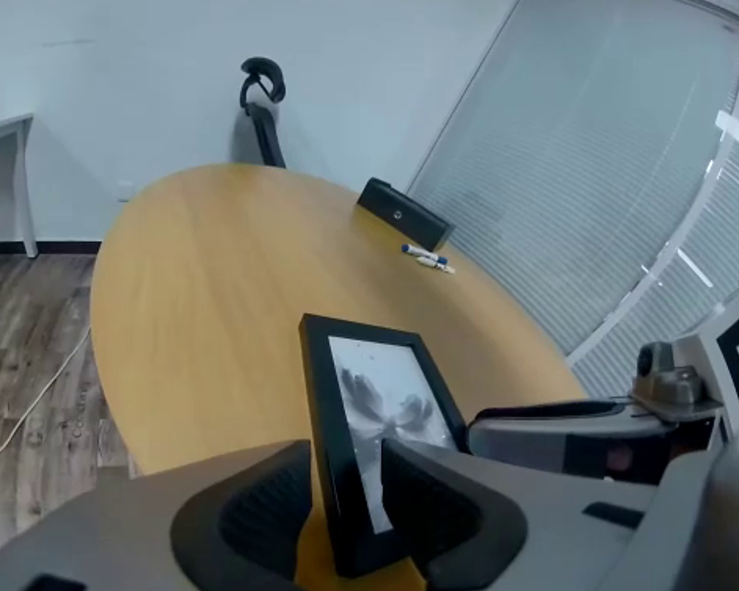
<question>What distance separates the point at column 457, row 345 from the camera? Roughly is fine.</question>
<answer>29 cm.</answer>
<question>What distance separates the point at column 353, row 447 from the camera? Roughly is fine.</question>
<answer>11 cm.</answer>
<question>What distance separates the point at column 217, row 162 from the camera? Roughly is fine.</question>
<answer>103 cm.</answer>
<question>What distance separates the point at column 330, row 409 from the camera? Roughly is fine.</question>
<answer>11 cm.</answer>
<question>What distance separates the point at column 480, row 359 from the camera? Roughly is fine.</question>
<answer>29 cm.</answer>
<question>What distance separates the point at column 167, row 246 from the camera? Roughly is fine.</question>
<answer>18 cm.</answer>
